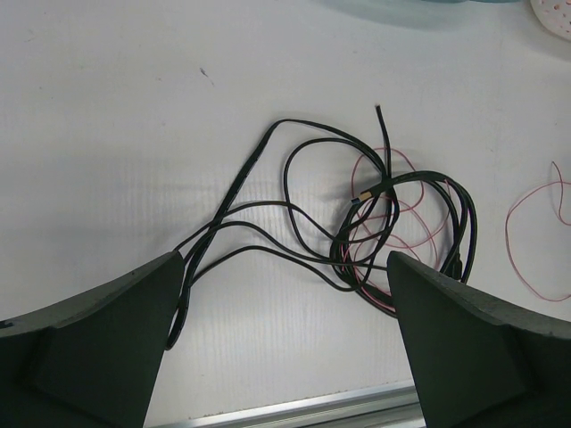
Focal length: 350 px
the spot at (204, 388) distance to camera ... 274 millimetres
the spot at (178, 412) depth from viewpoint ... 269 millimetres
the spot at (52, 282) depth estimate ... 240 millimetres
